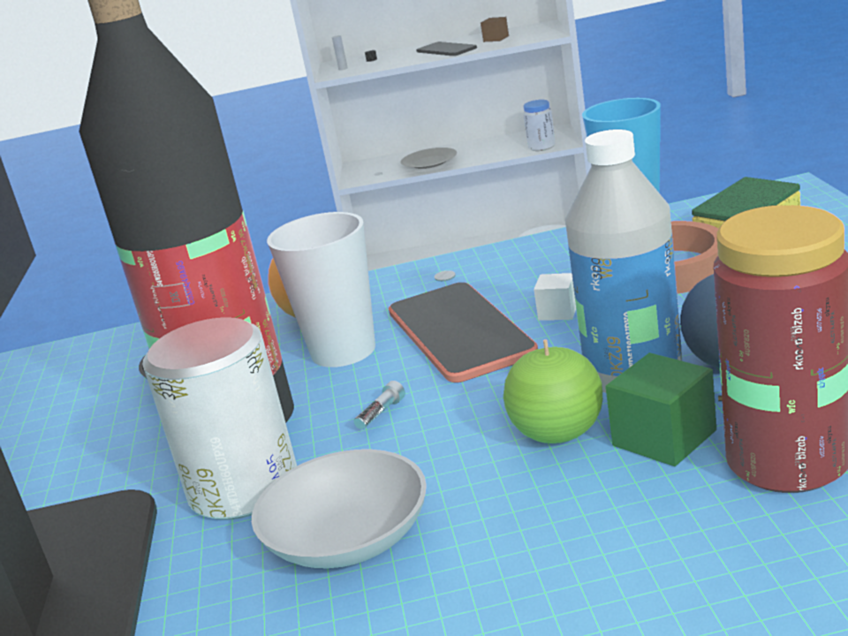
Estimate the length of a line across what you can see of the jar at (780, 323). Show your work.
True size ≈ 15.9 cm
Endpoints: (780, 205), (780, 492)
Size in pixels = 492 − 205 = 287 px
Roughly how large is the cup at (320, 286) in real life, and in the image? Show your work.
True size ≈ 12.1 cm
Endpoints: (313, 215), (329, 367)
Size in pixels = √((329 − 313)² + (367 − 215)²) = 153 px
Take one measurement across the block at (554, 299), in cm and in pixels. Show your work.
True size ≈ 3.6 cm
Endpoints: (551, 274), (557, 319)
Size in pixels = √((557 − 551)² + (319 − 274)²) = 45 px
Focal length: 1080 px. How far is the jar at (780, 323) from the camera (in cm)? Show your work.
Depth = focal length × true size / size in pixels = 1080 × 15.9 / 287 = 59.8 cm
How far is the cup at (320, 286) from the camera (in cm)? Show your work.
Depth = focal length × true size / size in pixels = 1080 × 12.1 / 153 = 85.4 cm
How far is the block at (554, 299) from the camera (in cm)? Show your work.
Depth = focal length × true size / size in pixels = 1080 × 3.6 / 45 = 86.4 cm
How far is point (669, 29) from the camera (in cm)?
478.1
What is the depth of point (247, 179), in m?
3.860
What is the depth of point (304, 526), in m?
0.656
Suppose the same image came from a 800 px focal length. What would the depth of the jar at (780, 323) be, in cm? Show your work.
Depth = focal length × true size / size in pixels = 800 × 15.9 / 287 = 44.3 cm
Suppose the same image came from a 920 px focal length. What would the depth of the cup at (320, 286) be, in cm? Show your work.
Depth = focal length × true size / size in pixels = 920 × 12.1 / 153 = 72.8 cm
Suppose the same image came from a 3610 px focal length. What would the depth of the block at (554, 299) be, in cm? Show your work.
Depth = focal length × true size / size in pixels = 3610 × 3.6 / 45 = 288.8 cm
